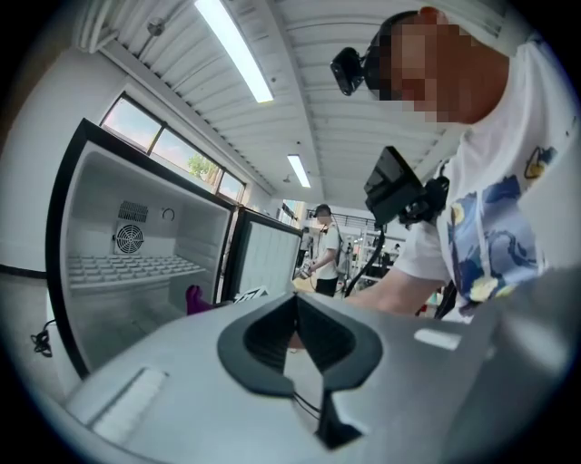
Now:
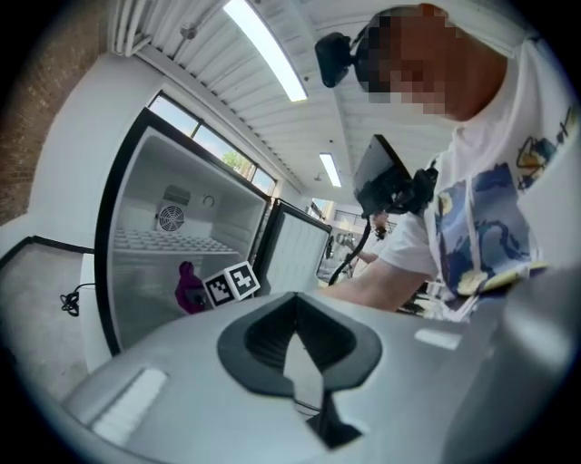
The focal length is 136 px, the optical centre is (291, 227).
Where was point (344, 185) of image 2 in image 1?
[313, 185]
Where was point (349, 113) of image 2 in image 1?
[316, 115]
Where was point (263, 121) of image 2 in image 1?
[229, 123]
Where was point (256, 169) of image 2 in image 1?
[223, 173]
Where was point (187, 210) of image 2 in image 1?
[146, 228]
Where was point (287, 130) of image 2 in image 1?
[254, 133]
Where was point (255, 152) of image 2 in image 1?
[222, 156]
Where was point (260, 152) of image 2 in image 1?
[226, 155]
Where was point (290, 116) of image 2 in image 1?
[256, 118]
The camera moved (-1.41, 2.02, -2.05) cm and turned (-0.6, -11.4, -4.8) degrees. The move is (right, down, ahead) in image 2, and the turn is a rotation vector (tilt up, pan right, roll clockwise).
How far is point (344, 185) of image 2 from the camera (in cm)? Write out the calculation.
Match in image 1: (313, 185)
Lens distortion: small
Without the rotation = (313, 185) rotated by (0.6, 11.4, 4.8) degrees = (346, 184)
Disparity in x = 346 - 344 = 2 px, too small to triangulate
Depth by eye ≈ 332.8 cm
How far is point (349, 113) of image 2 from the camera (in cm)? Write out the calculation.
Match in image 1: (316, 115)
Lens distortion: too large to triangulate
Depth by eye ≈ 133.3 cm
